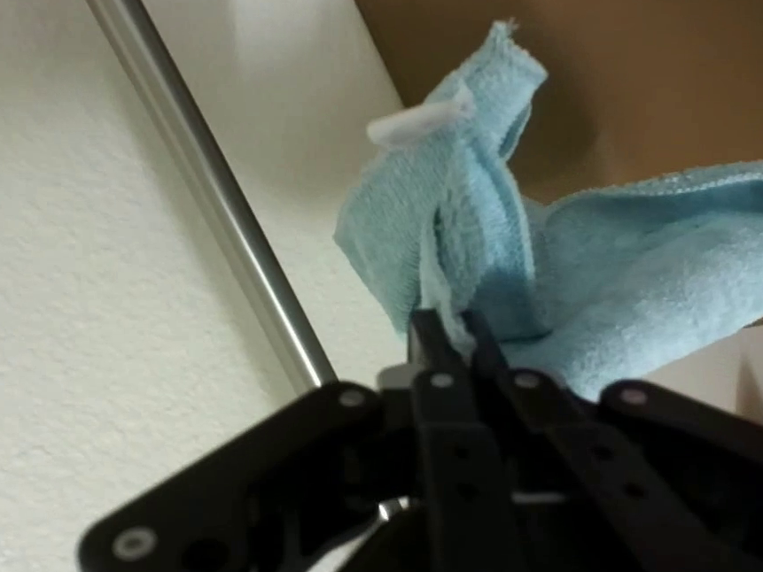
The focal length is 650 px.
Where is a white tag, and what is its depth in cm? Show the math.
Position in the image: (415, 123)
Opposite edges: (370, 140), (472, 100)
Apparent size = √((472 - 370)² + (140 - 100)²) = 110 px
Real size ≈ 2.7 cm
Depth = focal length × real size / apparent size = 650 × 2.7 / 110 = 16.0 cm
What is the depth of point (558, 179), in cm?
43.8
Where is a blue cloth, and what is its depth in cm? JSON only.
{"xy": [650, 274], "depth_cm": 17.2}
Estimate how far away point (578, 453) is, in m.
0.099
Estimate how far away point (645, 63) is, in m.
0.414
